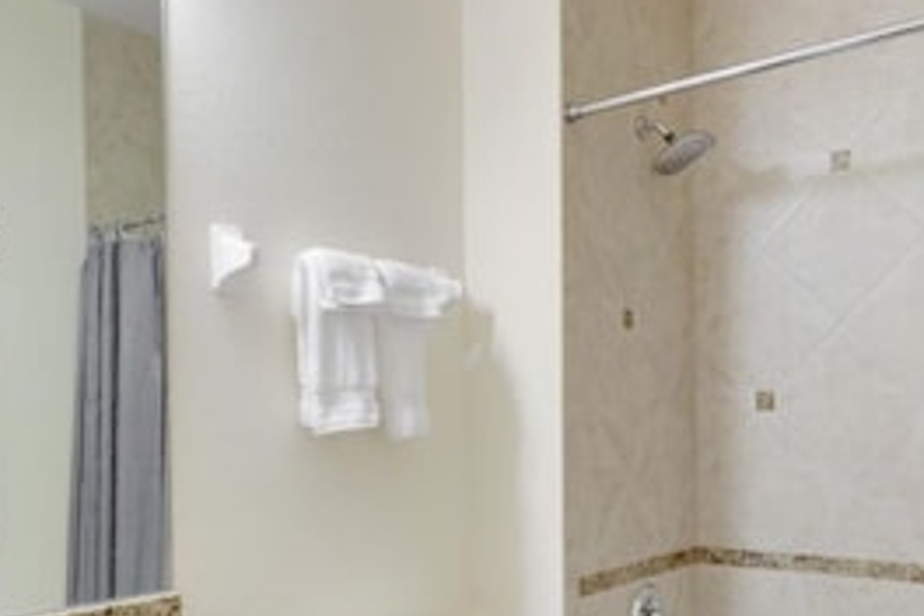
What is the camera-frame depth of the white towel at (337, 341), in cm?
171.1
